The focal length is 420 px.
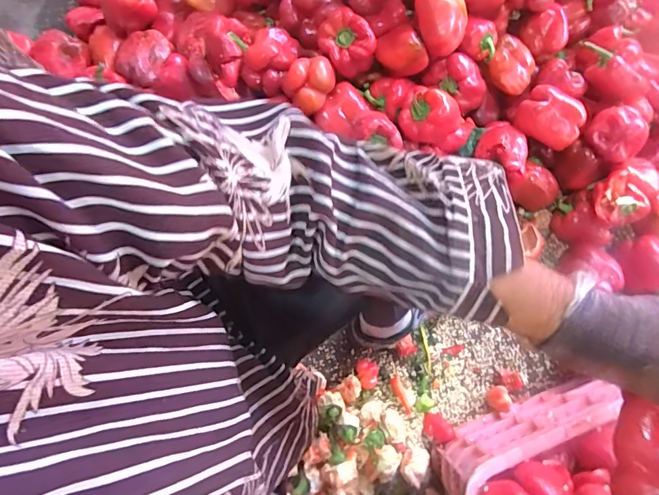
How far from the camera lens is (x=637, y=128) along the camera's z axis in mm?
682

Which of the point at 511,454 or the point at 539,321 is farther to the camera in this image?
the point at 511,454

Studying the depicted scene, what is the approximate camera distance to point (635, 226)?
2.556 ft

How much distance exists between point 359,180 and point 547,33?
28.71 inches

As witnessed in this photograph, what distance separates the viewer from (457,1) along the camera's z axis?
2.259 ft

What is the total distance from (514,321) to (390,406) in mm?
521

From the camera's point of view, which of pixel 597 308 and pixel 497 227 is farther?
pixel 497 227

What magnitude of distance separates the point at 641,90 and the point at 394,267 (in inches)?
29.32

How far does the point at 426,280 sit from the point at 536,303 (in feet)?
0.22

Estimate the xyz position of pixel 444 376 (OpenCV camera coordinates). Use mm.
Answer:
(206, 229, 745)

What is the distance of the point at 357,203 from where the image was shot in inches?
10.37

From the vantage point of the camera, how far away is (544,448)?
1.448 ft

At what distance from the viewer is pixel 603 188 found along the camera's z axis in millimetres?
702

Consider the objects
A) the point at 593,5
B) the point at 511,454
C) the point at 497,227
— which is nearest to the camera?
the point at 497,227

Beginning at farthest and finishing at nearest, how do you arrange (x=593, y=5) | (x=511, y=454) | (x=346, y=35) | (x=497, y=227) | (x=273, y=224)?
(x=593, y=5) > (x=346, y=35) > (x=511, y=454) > (x=497, y=227) > (x=273, y=224)

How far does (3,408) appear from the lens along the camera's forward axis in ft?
0.48

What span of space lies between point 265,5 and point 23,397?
0.81 m

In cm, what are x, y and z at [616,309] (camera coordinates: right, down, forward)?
(16.6, 3.6, 23.6)

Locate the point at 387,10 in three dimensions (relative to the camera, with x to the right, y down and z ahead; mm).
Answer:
(107, -433, 750)

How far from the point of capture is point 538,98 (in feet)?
2.35

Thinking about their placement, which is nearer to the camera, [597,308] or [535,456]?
[597,308]

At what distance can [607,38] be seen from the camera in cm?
75.4

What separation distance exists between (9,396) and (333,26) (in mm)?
739
